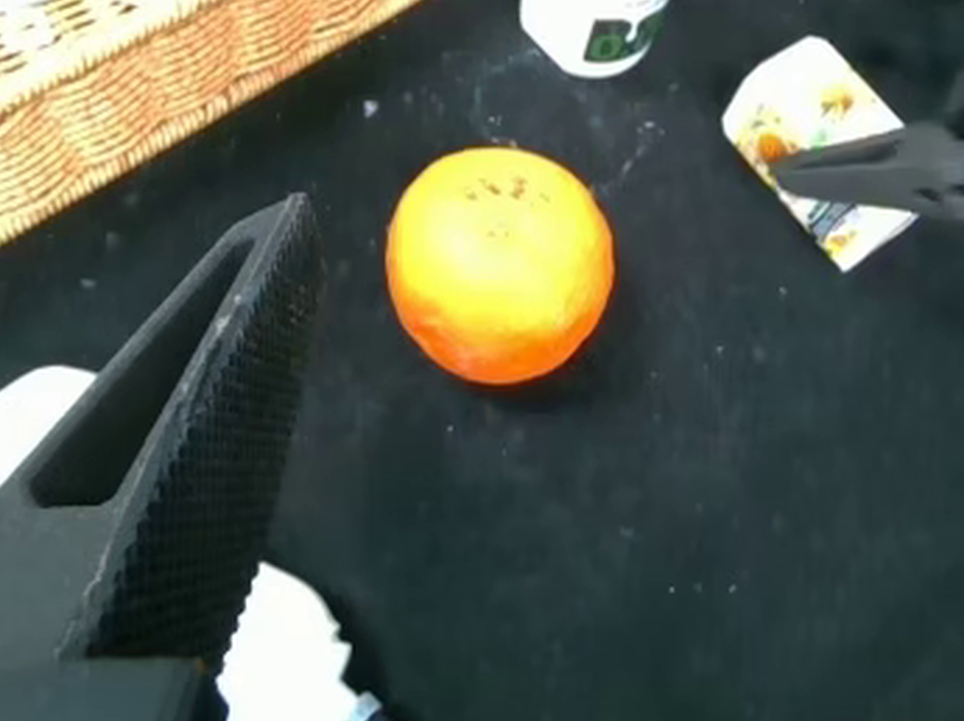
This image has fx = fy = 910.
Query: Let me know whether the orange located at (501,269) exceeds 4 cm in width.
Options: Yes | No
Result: Yes
